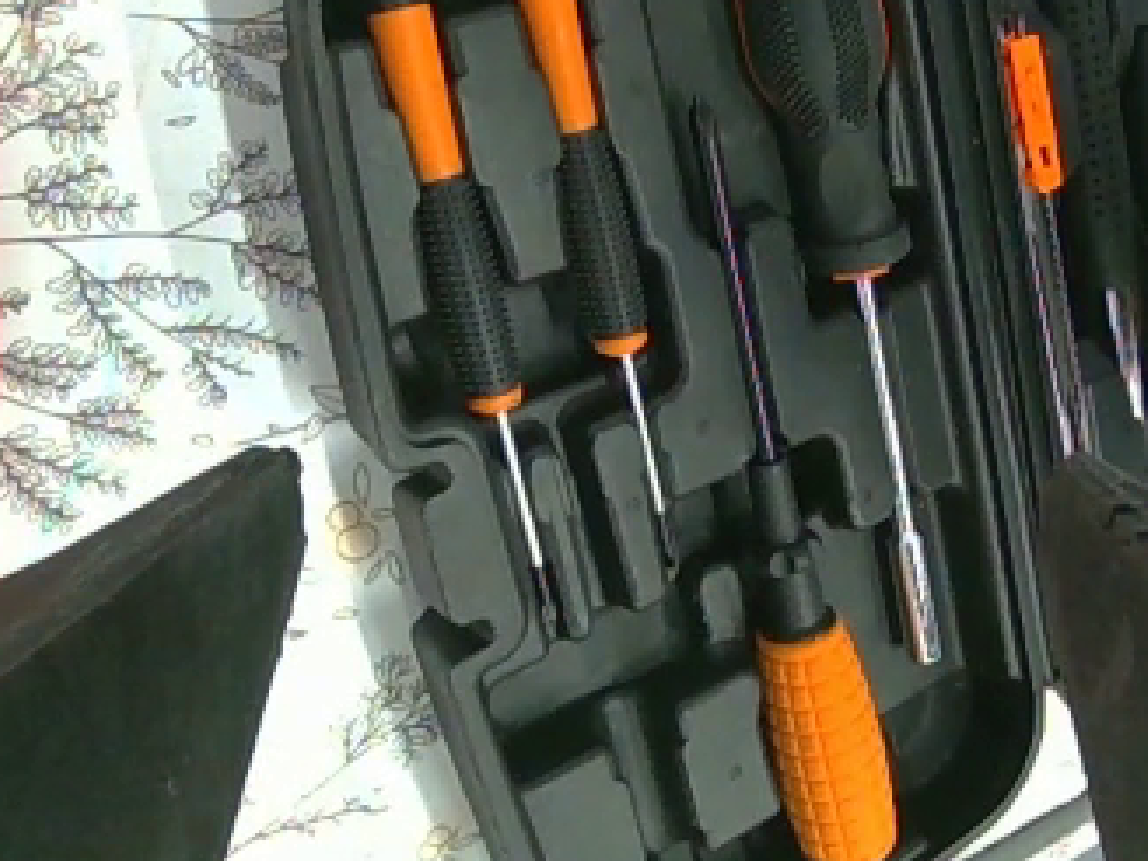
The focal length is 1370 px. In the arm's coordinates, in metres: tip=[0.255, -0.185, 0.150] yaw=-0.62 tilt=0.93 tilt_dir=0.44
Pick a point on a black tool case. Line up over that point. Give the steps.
Black tool case: pixel (607, 754)
Where the gripper would land: (280, 335)
Gap right in the image ~ 0.059 m
Gap up in the image ~ -0.090 m
Image right, in the arm's axes = (cos(yaw), sin(yaw)) = (cos(-0.62), sin(-0.62)) = (0.814, -0.581)
Image up, in the arm's axes = (-sin(yaw), cos(yaw)) = (0.581, 0.814)
Move = gap right * image right + gap up * image up = 0.059 * (0.814, -0.581) + (-0.090) * (0.581, 0.814) = (-0.004, -0.108) m
Target = tip + move = (0.255, -0.185) + (-0.004, -0.108) = (0.251, -0.293) m
Distance to move = sqrt((-0.004)**2 + (-0.108)**2) = 0.108 m
Lined up already (within 0.02 m)? 0.108 >= 0.02, so no
